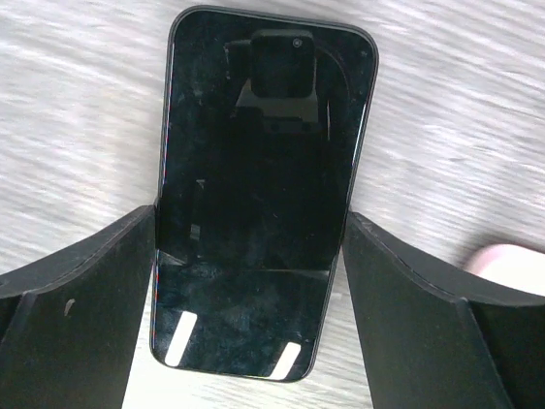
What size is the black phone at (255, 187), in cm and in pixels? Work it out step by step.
Real size: about 14.3 cm
Edges: (230, 376), (278, 15)
Size in pixels = sqrt((278 - 230)^2 + (376 - 15)^2) = 364 px
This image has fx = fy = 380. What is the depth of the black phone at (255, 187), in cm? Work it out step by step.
Depth = focal length * real size / size in pixels = 380 * 14.3 / 364 = 14.9 cm
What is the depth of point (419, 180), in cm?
14.6
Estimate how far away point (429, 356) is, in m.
0.075
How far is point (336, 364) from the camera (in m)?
0.168
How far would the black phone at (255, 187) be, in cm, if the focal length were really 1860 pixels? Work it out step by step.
Depth = focal length * real size / size in pixels = 1860 * 14.3 / 364 = 73.1 cm
